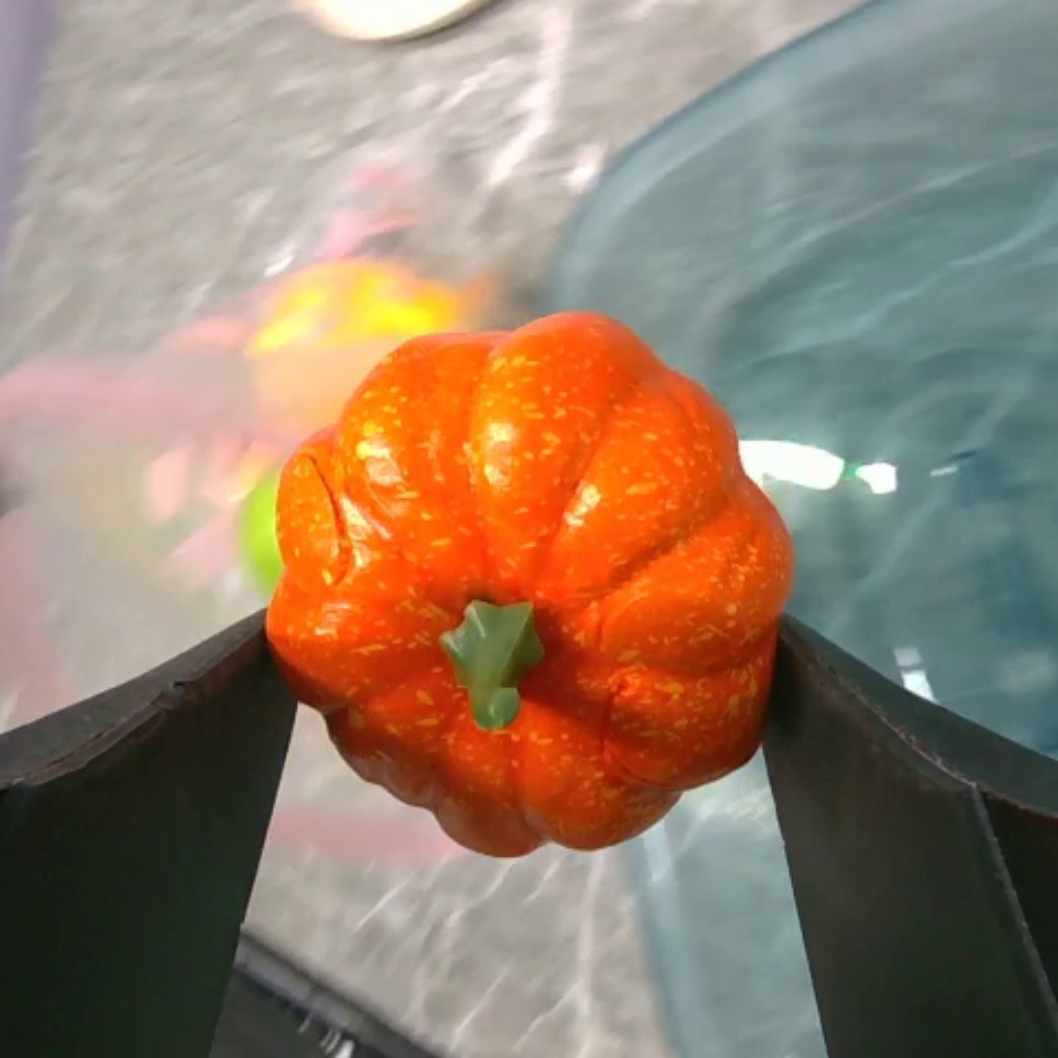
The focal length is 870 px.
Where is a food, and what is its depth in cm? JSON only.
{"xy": [534, 585], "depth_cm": 11.0}
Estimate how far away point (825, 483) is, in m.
0.337
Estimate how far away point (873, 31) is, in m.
0.342
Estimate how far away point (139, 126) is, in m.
0.583
